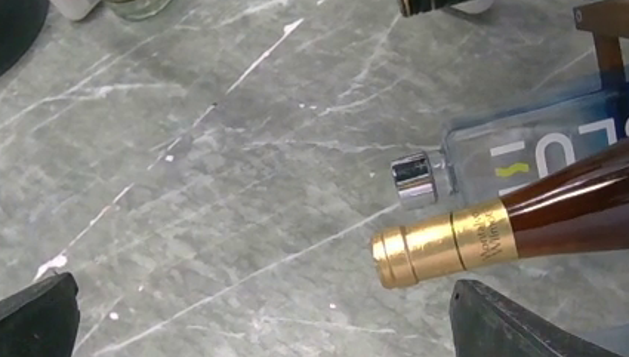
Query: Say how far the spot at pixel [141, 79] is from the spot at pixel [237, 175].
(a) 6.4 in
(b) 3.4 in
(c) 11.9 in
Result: a
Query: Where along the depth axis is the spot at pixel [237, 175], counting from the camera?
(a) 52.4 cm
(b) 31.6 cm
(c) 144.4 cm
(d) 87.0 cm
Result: a
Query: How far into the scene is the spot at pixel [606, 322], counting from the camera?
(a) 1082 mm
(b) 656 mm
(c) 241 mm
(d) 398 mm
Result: d
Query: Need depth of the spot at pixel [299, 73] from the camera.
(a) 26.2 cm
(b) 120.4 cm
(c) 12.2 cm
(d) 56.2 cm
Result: d
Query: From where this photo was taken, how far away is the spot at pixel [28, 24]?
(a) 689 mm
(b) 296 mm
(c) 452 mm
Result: a
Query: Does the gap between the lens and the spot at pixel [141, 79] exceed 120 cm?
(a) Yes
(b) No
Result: b
